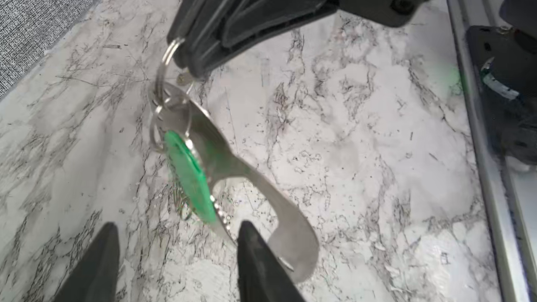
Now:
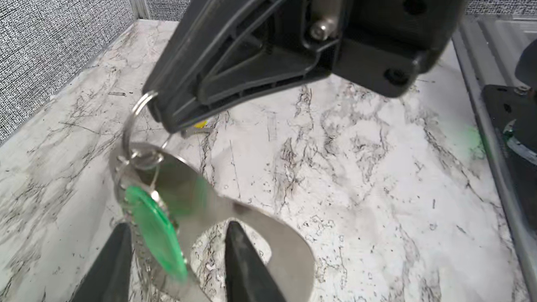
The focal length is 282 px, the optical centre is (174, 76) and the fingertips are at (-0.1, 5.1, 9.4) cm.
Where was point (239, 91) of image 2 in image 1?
[255, 33]
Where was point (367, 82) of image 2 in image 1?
[372, 14]
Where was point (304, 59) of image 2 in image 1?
out of view
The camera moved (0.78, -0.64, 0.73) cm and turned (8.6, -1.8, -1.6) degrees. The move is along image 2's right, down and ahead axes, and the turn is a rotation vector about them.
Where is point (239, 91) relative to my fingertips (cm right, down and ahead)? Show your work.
Match in image 1: (255, 33)
Lens distortion: small, but non-square pixels can throw off triangulation
Estimated depth: about 10.3 cm
Right of the camera = (x - centre x) * depth / focal length = (239 - 174) * 10.3 / 282 = 2.4 cm
Down from the camera = (y - centre y) * depth / focal length = (91 - 76) * 10.3 / 282 = 0.5 cm
From the fingertips = (right, down, depth) - fingertips = (2.4, 0.5, 10.3) - (-0.1, 5.1, 9.4) = (2.5, -4.6, 0.9) cm
Between the fingers? no
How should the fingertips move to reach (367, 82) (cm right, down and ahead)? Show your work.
Match in image 1: (372, 14)
Lens distortion: small, but non-square pixels can throw off triangulation
Estimated depth: about 11.4 cm
Right of the camera = (x - centre x) * depth / focal length = (367 - 174) * 11.4 / 282 = 7.8 cm
Down from the camera = (y - centre y) * depth / focal length = (82 - 76) * 11.4 / 282 = 0.2 cm
From the fingertips = (right, down, depth) - fingertips = (7.8, 0.2, 11.4) - (-0.1, 5.1, 9.4) = (7.9, -4.9, 2.0) cm
Between the fingers? no
